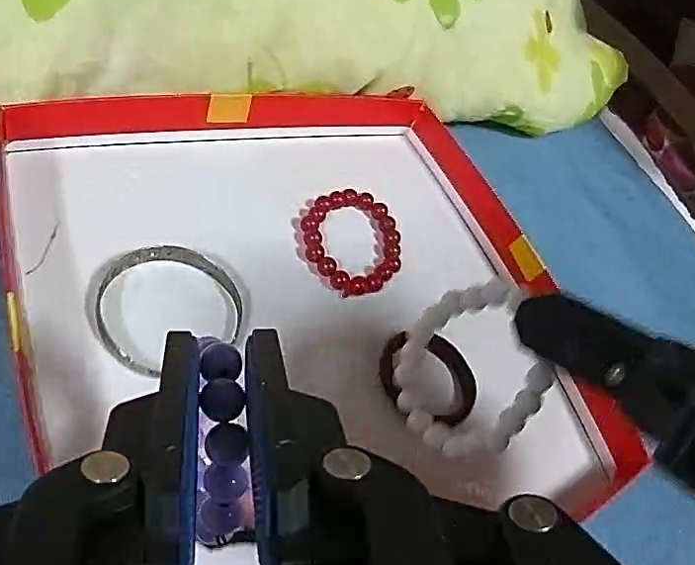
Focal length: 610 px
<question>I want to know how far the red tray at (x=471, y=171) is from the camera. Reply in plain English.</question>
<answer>Estimated at 36.7cm.</answer>
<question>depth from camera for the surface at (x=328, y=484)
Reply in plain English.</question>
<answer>Roughly 7.7cm from the viewpoint.</answer>
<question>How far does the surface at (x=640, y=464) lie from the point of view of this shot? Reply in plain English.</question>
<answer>Somewhere near 28.1cm.</answer>
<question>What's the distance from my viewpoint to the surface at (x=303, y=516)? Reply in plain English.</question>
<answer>That's 7.4cm.</answer>
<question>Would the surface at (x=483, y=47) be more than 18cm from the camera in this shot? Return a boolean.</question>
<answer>True</answer>
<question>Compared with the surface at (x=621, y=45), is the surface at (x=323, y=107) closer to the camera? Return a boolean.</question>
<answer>True</answer>
